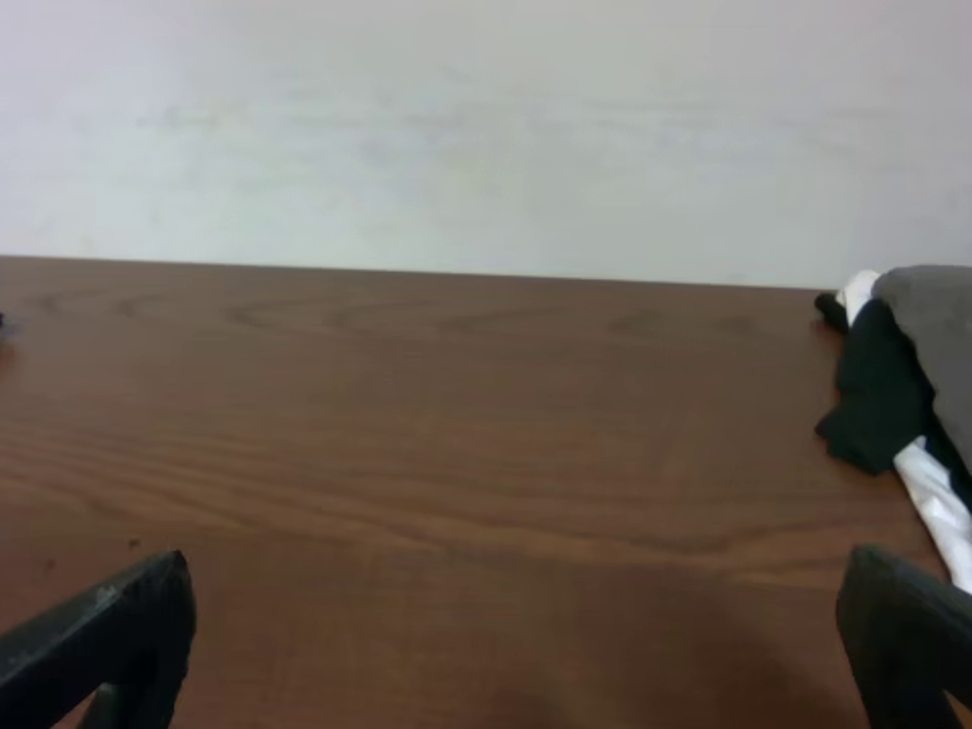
Operator: So is the white garment at (946,517) left of the fingers, or right of them?
Robot: right
Operator: How far past the fingertips, in the pointing direction, is the white garment at (946,517)? A rough figure will do.
Robot: 0.19 metres
